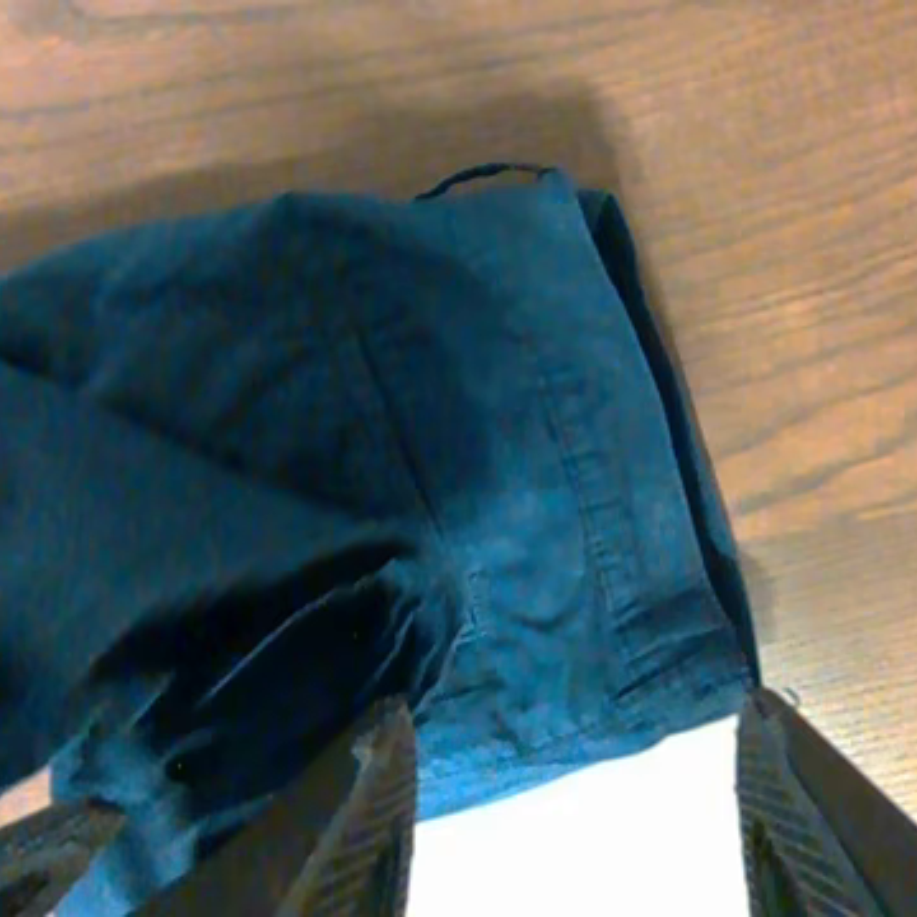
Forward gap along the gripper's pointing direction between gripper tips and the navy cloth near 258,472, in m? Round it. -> About 0.19 meters.
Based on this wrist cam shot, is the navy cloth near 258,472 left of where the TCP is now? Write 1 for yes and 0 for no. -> 1
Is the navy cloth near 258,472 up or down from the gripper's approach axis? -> Down.
